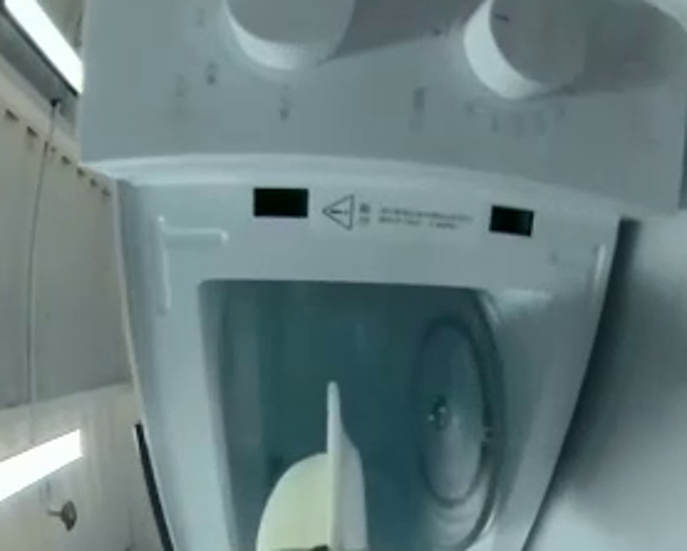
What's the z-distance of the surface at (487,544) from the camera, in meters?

0.211 m from the camera.

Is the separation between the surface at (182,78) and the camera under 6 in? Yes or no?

Yes

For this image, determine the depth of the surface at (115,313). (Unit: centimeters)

Approximately 316.7 cm.

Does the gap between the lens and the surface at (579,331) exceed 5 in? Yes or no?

Yes

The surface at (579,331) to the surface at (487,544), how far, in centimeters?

They're about 16.5 cm apart.

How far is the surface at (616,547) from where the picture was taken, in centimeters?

14.6 cm or so.

